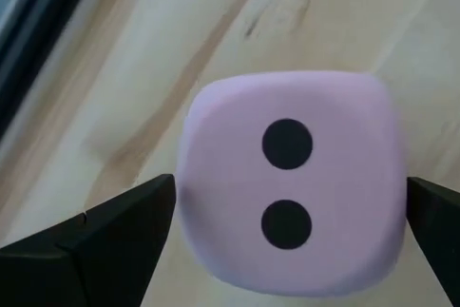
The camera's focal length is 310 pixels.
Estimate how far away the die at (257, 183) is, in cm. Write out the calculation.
Physical span ≈ 7.5 cm
Endpoints: (177, 183), (406, 183)
Span in pixels = 406 − 177 = 229 px
Distance = focal length × physical span ÷ span in pixels = 310 × 7.5 ÷ 229 = 10.2 cm
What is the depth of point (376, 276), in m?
0.097
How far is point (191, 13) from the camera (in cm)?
18.5
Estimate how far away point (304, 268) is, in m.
0.098
